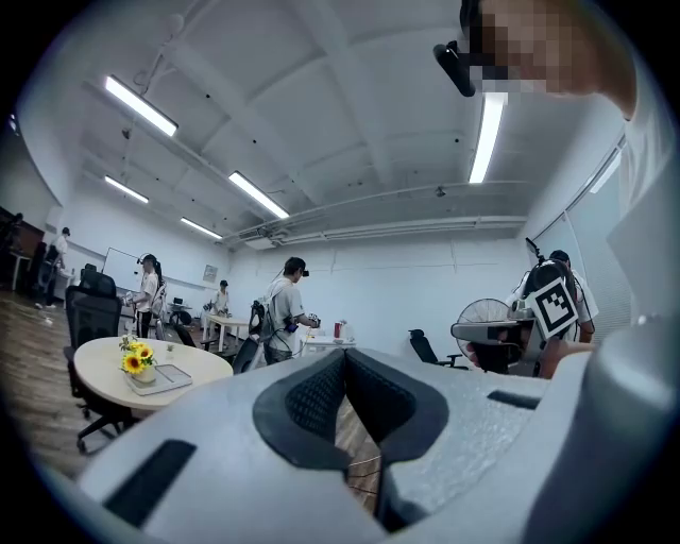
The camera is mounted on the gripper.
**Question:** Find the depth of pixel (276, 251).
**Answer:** From the lens, pixel (276, 251) is about 190.7in away.

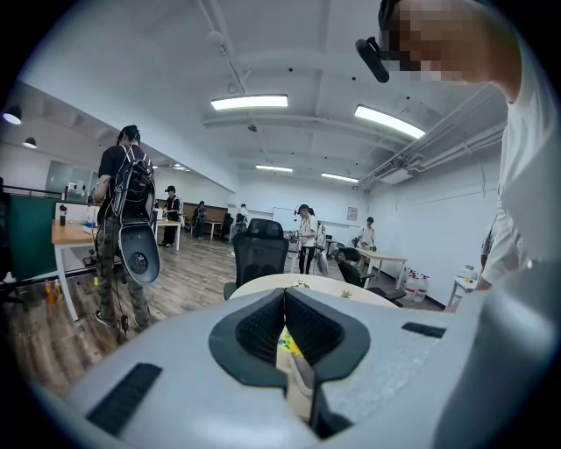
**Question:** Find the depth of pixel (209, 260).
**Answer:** From the lens, pixel (209, 260) is about 121.9in away.

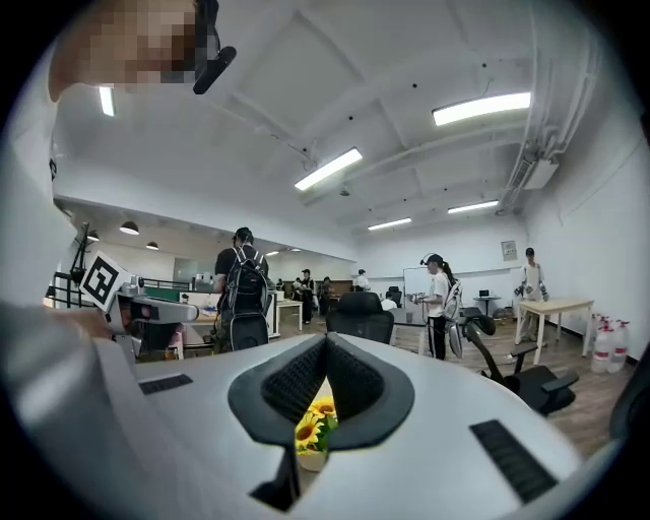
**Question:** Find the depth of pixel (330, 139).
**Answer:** From the lens, pixel (330, 139) is about 95.6in away.

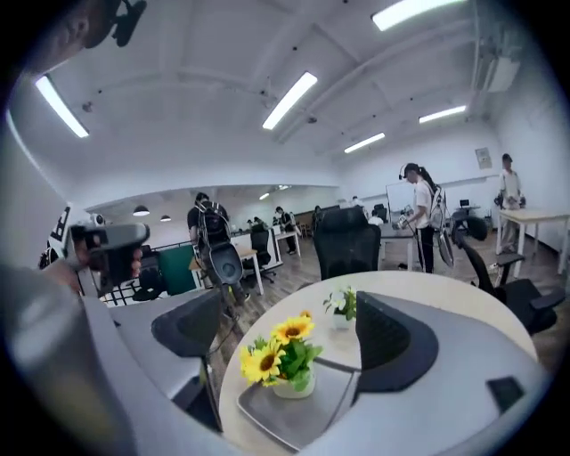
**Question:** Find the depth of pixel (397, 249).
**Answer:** From the lens, pixel (397, 249) is about 112.0in away.

